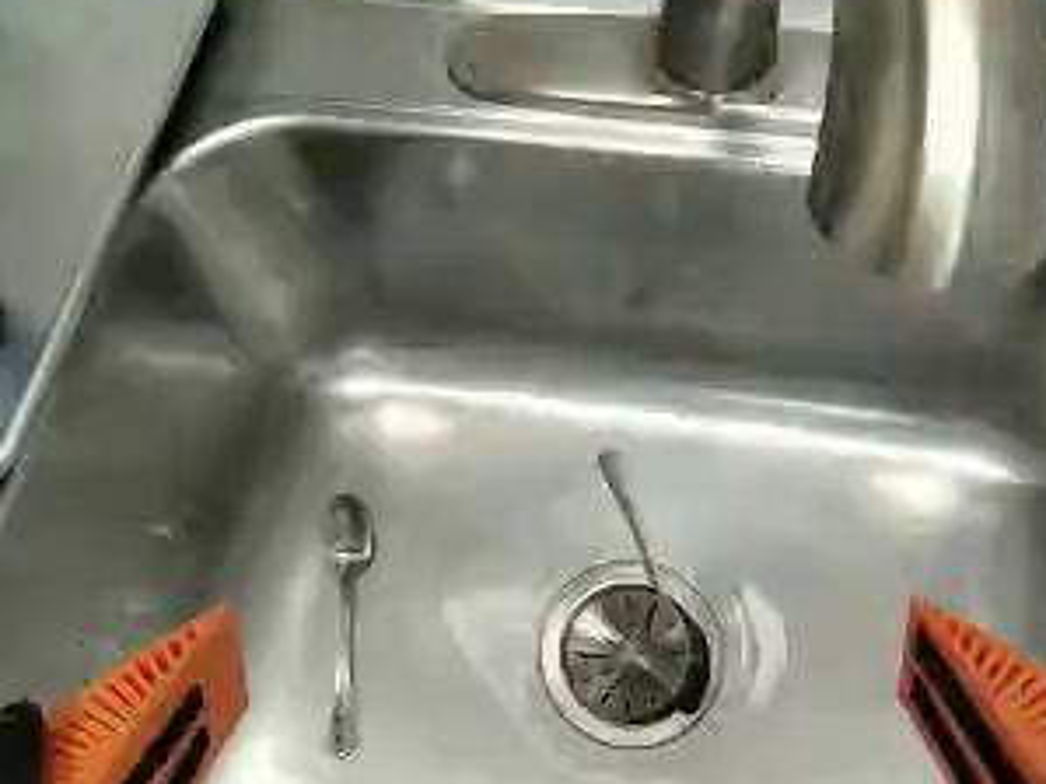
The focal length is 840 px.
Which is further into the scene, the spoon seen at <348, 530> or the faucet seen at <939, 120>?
The spoon.
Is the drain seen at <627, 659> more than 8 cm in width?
Yep.
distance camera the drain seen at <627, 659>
Roughly 52.6 cm.
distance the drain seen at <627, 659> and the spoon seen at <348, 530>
Roughly 19.8 cm.
